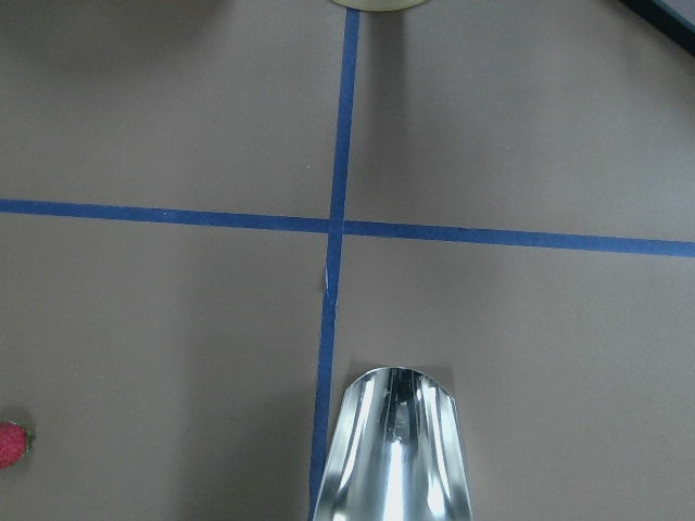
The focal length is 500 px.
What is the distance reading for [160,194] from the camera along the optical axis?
0.359 meters

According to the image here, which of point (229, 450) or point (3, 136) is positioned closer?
point (229, 450)

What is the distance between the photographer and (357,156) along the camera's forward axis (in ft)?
1.155

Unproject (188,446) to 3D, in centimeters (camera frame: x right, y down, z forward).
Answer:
(-11.1, 13.0, 34.7)

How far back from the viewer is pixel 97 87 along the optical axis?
36.7 cm

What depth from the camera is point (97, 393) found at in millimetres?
353

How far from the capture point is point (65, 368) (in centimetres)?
35.5

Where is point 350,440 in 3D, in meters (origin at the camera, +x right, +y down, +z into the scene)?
(0.001, 0.117, 0.324)

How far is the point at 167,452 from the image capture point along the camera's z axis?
34.7cm

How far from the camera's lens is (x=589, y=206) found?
340 millimetres

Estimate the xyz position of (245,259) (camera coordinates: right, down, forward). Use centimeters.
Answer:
(-7.2, 0.1, 35.2)

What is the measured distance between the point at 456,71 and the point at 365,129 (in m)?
0.076

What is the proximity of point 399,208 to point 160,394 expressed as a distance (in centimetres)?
21.1

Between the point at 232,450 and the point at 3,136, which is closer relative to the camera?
the point at 232,450

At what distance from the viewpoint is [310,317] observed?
347 millimetres

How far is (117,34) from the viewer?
36.8 cm

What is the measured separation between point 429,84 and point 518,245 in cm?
12.9

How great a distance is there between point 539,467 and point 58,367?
0.339 meters

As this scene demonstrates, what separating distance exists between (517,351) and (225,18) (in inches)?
12.31

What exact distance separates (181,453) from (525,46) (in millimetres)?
370
